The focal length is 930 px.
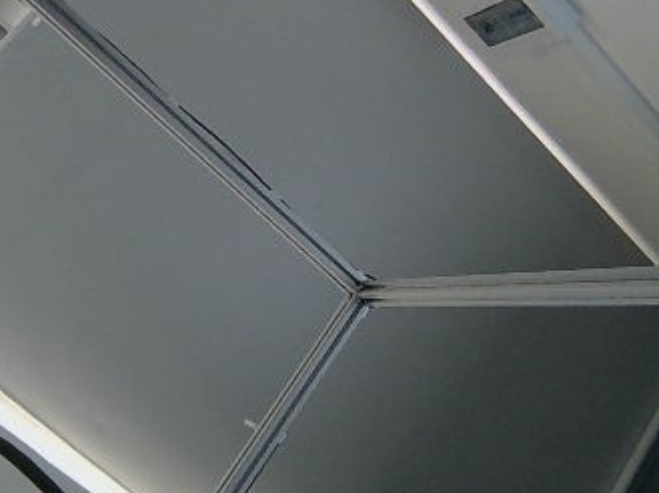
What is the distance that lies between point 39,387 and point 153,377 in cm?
30.0

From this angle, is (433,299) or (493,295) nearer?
(493,295)

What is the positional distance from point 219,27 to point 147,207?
1.860ft

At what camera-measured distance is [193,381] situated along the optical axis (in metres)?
2.507

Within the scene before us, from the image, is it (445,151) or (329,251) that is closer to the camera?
(329,251)

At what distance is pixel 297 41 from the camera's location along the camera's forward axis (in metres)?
2.718

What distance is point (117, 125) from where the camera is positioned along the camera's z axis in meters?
2.427

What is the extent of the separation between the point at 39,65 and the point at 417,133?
3.795ft

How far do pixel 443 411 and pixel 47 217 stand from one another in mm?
1347

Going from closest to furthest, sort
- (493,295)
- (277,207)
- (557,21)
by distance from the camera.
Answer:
(493,295) < (277,207) < (557,21)

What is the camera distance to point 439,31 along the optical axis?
2921 mm

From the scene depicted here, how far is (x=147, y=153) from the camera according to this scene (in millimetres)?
2458

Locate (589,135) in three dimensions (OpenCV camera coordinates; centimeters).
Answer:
(80.0, -34.3, 294.7)

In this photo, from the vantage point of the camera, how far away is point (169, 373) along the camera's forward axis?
2477 mm

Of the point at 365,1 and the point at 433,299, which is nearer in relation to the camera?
the point at 433,299

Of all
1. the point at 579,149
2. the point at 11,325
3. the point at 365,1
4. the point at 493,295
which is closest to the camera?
the point at 493,295

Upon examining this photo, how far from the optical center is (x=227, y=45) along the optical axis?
103.48 inches

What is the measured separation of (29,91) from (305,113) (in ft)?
2.629

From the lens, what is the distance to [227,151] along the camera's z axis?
53.46 inches

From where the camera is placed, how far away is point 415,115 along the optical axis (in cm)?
288.8

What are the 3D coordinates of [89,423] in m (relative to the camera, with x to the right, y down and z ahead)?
(-0.624, 0.461, 2.380)

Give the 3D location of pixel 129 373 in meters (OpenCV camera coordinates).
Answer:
(-0.529, 0.337, 2.430)

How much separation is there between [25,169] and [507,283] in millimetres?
1561
